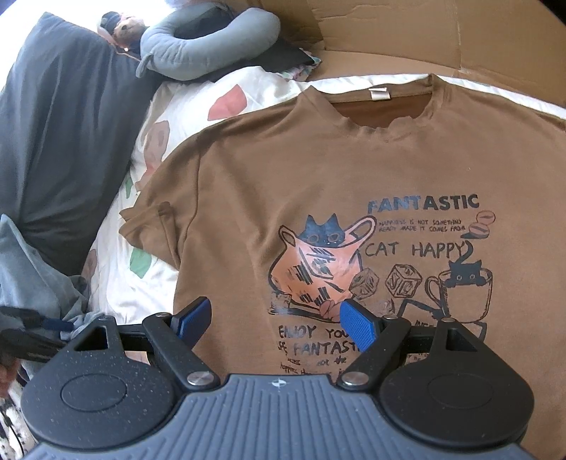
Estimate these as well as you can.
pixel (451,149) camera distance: 23.5cm.
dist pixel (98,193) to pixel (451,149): 61.8cm.
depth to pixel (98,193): 45.5cm.
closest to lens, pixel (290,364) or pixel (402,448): Pixel (402,448).
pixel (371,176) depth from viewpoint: 26.5cm.
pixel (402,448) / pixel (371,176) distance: 26.5cm.
